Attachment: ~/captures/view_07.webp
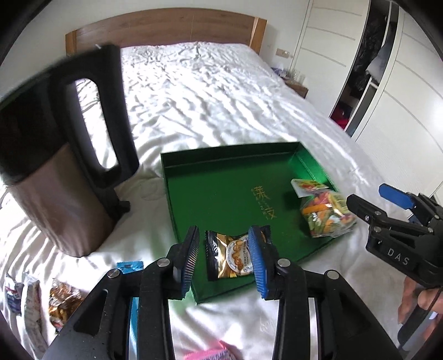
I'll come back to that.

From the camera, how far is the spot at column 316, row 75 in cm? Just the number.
120.1
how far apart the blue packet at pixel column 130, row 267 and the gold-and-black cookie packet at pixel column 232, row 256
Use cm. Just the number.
12.8
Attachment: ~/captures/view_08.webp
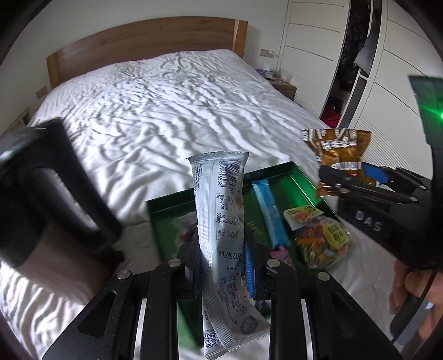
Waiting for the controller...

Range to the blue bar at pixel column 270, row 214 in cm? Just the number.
27.2
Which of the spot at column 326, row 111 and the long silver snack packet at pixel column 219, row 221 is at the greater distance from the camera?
spot at column 326, row 111
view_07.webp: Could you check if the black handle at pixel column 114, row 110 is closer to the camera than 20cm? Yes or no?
yes
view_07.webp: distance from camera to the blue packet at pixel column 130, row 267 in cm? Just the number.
17.1
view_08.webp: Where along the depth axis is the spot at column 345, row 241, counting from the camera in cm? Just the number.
19.4
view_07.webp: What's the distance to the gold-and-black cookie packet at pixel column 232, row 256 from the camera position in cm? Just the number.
18.7
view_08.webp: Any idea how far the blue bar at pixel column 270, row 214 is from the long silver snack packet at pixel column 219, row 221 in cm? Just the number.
19.6
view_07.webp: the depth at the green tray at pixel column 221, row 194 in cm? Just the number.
26.4
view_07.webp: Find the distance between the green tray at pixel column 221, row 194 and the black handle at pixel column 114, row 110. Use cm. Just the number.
19.1
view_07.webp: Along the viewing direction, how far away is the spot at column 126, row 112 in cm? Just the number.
12.8
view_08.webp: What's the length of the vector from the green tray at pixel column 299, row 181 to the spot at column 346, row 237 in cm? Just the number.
15.9
